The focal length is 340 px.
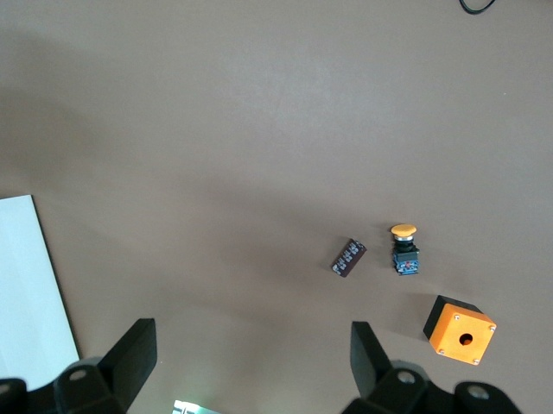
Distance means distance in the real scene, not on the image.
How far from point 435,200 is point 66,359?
71.9cm

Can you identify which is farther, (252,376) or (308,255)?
(252,376)

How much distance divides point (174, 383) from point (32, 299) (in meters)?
0.300

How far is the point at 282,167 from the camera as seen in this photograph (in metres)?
0.557

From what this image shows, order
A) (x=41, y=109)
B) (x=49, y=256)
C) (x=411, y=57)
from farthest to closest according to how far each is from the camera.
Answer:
(x=49, y=256) > (x=41, y=109) > (x=411, y=57)

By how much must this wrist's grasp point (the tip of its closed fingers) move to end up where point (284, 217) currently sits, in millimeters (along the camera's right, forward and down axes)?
(21, 409, -44)

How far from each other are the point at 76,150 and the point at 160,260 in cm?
23.9

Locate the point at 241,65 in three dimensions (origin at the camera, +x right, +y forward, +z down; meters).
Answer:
(-0.059, 0.529, -0.227)

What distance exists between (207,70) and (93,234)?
13.94 inches

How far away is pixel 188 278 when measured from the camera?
606mm

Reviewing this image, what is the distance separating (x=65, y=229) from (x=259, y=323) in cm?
39.4

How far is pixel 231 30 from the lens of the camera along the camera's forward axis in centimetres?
52.0

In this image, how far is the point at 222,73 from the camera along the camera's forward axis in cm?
53.4

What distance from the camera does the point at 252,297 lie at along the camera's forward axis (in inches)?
23.84

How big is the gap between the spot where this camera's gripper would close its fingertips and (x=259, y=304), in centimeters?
45.9

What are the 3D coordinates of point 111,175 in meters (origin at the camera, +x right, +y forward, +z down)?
(-0.289, 0.578, -0.057)

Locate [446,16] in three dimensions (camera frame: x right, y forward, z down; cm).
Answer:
(25.2, 49.8, -28.9)

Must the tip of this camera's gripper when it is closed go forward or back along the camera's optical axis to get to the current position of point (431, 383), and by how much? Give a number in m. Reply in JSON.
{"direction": "back", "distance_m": 0.048}

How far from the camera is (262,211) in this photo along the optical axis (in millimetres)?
574

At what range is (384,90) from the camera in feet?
1.717

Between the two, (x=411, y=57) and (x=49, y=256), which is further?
(x=49, y=256)

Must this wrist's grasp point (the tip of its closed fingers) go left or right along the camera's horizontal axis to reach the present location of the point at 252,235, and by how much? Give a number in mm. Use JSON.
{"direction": "left", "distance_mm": 34}

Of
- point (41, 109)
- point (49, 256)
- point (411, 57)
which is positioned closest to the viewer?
point (411, 57)

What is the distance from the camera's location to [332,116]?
0.535m

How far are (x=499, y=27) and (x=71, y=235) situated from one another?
2.576ft

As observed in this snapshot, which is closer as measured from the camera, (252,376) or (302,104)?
(302,104)

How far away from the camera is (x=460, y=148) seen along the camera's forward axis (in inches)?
20.99
